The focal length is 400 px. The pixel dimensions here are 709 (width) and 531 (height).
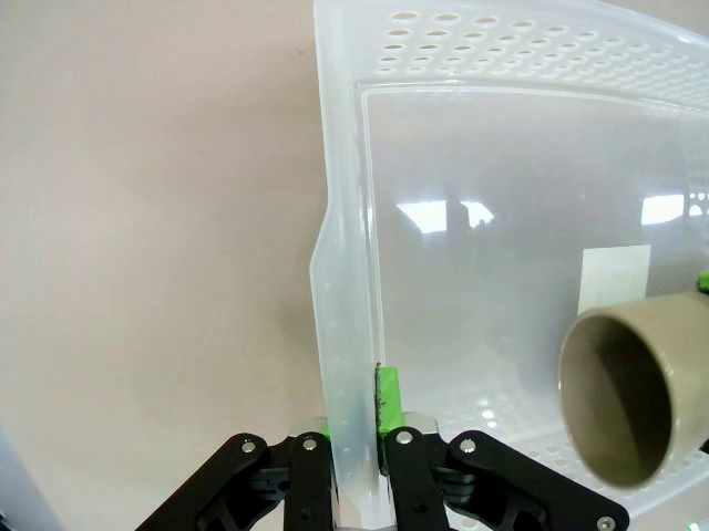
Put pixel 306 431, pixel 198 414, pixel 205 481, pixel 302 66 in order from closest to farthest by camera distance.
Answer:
pixel 205 481
pixel 306 431
pixel 302 66
pixel 198 414

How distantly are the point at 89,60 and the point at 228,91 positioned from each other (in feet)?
0.31

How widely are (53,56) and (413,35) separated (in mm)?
215

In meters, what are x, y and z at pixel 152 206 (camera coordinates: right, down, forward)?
(-0.107, -0.035, 0.193)

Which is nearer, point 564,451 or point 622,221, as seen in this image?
point 622,221

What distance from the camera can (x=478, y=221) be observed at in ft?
0.62

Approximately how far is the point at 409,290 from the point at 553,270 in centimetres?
7.8

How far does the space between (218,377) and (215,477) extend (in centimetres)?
14.3

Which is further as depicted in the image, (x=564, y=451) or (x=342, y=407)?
(x=564, y=451)

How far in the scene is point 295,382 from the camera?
0.22 metres

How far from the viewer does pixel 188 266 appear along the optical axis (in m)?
0.20

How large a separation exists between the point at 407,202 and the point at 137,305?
0.16m

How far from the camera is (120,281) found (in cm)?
20.7

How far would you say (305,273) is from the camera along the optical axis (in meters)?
0.20

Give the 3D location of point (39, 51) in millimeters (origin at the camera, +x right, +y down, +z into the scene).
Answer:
(-198, -138, 166)

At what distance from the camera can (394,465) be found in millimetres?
92

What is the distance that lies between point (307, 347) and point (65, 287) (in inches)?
6.38

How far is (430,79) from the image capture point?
164 mm

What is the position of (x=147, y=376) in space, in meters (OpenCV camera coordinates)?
(-0.130, 0.066, 0.224)

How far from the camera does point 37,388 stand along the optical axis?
9.35 inches

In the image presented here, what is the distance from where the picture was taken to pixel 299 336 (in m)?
0.21

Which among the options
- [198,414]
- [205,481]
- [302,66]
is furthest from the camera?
[198,414]

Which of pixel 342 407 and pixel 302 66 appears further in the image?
pixel 302 66
